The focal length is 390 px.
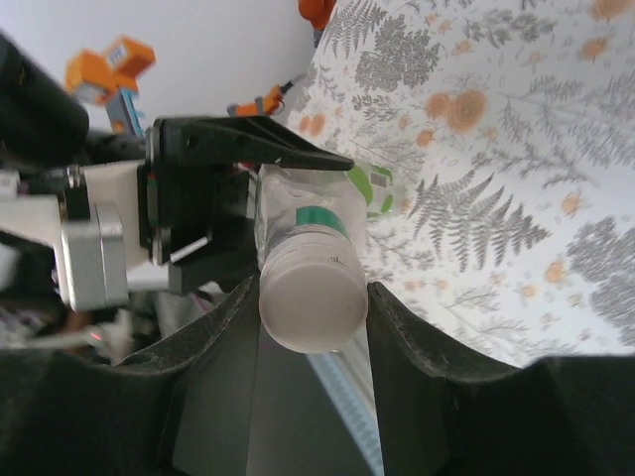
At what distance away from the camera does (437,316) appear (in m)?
0.41

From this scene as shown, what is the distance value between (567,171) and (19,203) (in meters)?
0.38

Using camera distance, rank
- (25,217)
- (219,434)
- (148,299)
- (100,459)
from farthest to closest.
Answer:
(148,299)
(25,217)
(219,434)
(100,459)

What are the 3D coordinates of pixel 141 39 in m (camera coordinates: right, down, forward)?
(-0.281, -0.311, 0.610)

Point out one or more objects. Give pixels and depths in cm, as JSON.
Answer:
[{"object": "whitish cap", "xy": [310, 292], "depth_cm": 13.5}]

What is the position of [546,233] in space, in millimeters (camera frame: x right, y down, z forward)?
(195, -3, 334)

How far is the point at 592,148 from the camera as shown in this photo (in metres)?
0.32

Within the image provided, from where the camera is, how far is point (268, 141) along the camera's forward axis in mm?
235

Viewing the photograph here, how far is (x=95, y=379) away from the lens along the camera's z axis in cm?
4.1

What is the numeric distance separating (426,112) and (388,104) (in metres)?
0.07

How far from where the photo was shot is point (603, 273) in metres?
0.30

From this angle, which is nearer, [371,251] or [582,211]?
[582,211]

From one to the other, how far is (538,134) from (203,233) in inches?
11.99

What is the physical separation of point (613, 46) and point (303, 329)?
353 mm

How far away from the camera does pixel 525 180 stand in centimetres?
35.6

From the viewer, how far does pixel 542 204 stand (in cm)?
34.0

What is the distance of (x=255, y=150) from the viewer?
231 mm

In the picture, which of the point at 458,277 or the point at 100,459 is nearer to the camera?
the point at 100,459
